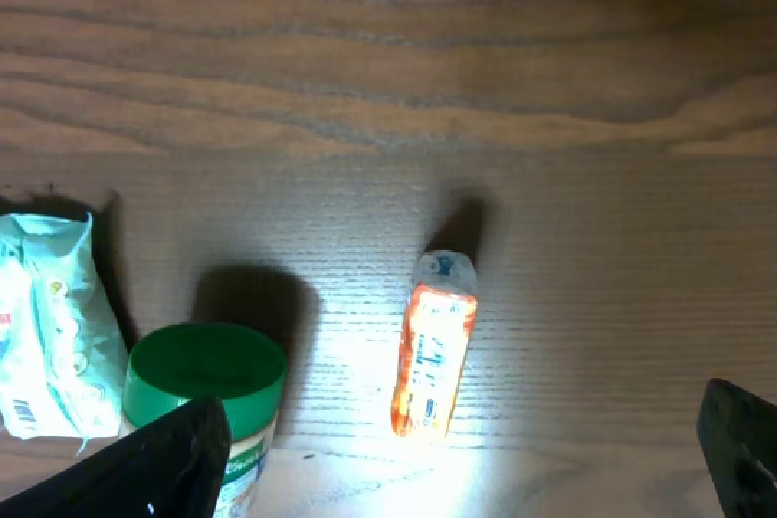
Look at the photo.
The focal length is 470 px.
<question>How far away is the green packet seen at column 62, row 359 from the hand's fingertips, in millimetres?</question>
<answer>225</answer>
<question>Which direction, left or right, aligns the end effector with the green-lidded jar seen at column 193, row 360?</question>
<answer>left</answer>
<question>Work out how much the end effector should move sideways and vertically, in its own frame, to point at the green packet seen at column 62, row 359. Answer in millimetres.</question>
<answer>187 left; 65 down</answer>
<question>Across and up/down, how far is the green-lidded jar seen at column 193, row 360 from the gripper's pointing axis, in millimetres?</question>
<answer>117 left; 57 down</answer>
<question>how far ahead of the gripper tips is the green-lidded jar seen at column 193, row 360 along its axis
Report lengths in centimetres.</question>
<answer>9.7</answer>
